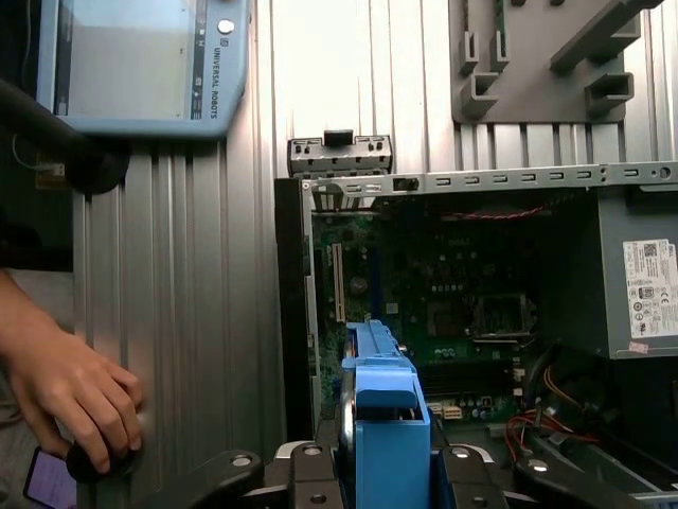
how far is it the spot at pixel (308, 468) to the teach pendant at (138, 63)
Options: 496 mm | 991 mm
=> 496 mm
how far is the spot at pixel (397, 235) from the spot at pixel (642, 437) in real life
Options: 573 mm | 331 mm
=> 331 mm
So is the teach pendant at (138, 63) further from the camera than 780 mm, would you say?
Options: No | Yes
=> No
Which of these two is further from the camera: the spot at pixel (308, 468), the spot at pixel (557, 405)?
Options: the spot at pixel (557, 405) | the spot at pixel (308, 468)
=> the spot at pixel (557, 405)
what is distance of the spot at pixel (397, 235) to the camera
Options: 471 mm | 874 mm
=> 471 mm
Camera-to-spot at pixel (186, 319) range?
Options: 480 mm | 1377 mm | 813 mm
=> 480 mm
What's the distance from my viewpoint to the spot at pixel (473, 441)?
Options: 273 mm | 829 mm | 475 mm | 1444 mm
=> 475 mm
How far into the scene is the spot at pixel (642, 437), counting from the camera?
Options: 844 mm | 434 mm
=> 434 mm
